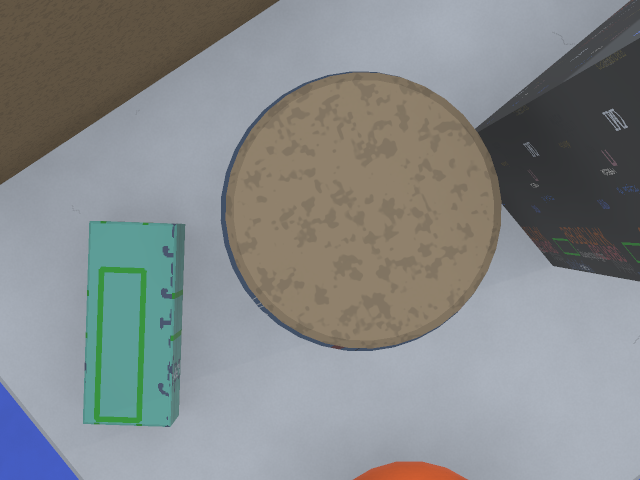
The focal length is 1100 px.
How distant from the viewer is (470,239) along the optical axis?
0.816ft

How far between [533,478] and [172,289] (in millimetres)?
148

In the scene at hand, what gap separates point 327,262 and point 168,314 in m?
0.14

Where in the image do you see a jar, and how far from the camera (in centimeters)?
[360, 211], 24.9 centimeters

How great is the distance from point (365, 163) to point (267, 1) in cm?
15.7

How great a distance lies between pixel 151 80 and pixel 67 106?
47mm

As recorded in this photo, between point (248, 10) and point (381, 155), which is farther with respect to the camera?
point (248, 10)

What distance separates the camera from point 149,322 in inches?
14.78

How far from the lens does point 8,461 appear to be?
1066mm

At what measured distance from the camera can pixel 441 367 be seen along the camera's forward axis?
40.0cm

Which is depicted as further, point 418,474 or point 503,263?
point 503,263

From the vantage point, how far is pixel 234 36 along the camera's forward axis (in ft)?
1.31

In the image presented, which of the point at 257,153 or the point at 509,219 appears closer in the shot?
the point at 257,153

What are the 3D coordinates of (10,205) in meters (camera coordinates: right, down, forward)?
(-0.112, -0.012, 0.399)

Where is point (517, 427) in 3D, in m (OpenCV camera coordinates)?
(0.072, 0.068, 0.400)

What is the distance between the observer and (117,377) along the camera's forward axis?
37.6cm

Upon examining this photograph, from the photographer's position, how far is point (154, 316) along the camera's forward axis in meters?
0.38

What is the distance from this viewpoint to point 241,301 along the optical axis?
0.40 meters
